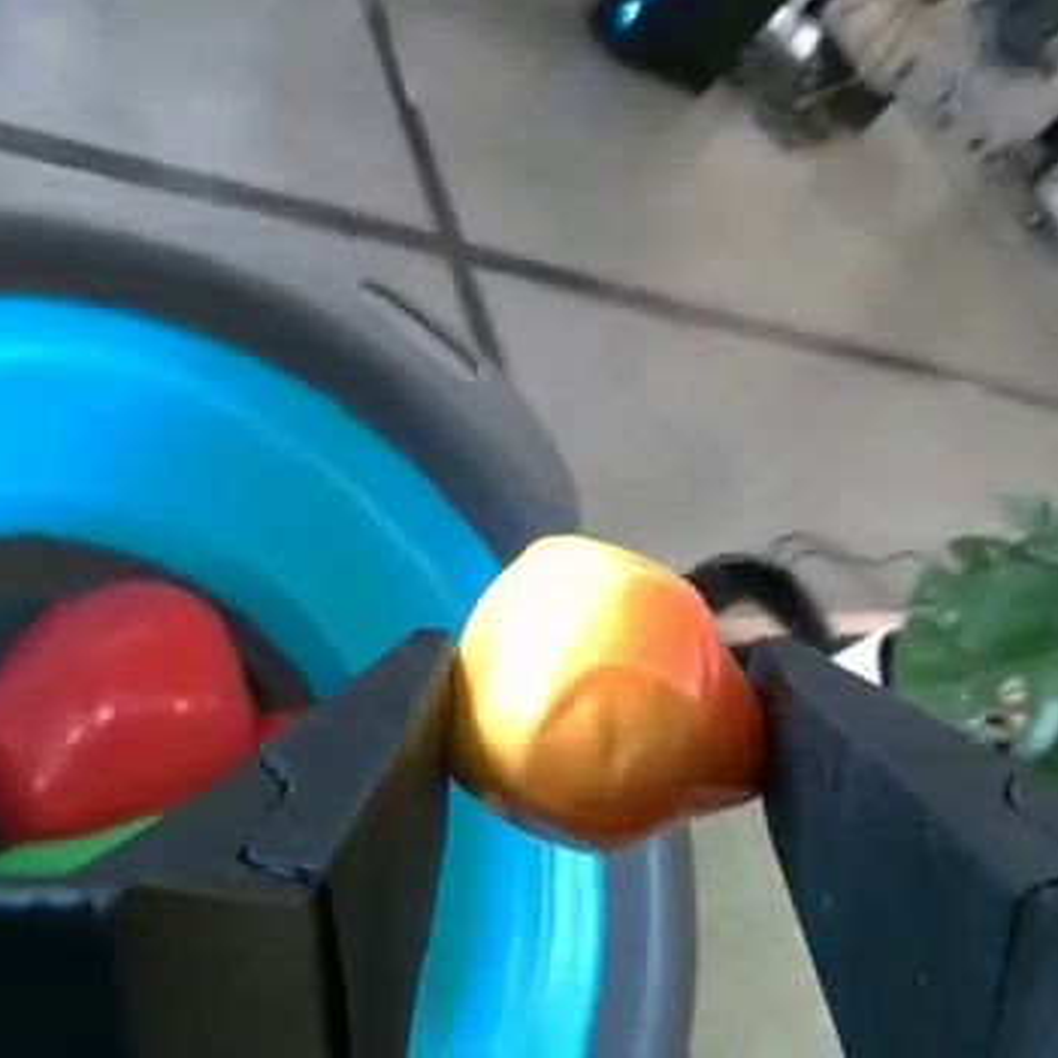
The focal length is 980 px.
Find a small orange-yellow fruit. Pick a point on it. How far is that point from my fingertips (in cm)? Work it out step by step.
Where the fingertips would meet: at (598, 693), depth ~ 11.0 cm
Small orange-yellow fruit: at (600, 696), depth ~ 8.5 cm
Ahead = object depth - fingertip depth = 8.5 - 11.0 = -2.5 cm
Right of the fingertips ~ -0.2 cm
Down from the fingertips ~ -0.4 cm
Total distance = sqrt(ahead**2 + right**2 + down**2) = sqrt((-2.5)**2 + (-0.2)**2 + (-0.4)**2) = 2.5 cm
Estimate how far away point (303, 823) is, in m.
0.064
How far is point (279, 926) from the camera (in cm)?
5.1
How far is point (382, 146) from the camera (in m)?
2.315
